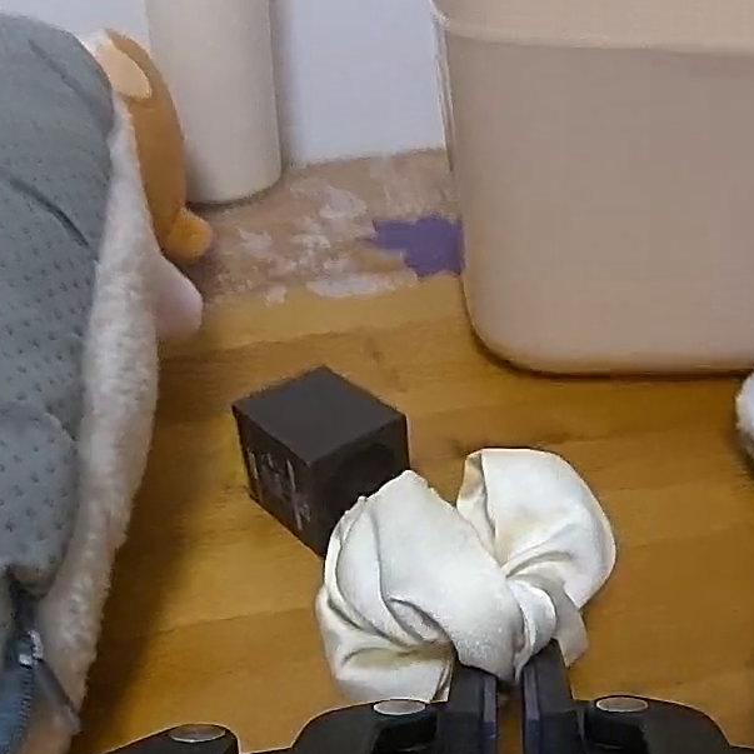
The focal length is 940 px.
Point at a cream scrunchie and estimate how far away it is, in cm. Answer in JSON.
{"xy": [467, 590], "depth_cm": 13.3}
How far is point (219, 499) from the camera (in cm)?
26.5
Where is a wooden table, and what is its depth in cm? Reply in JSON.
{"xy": [635, 497], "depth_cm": 26.9}
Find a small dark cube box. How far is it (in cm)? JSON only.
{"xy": [316, 459], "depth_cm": 23.0}
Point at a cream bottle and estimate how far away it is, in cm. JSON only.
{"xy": [210, 31], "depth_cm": 42.3}
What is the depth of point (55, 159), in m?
0.207
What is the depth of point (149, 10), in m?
0.416
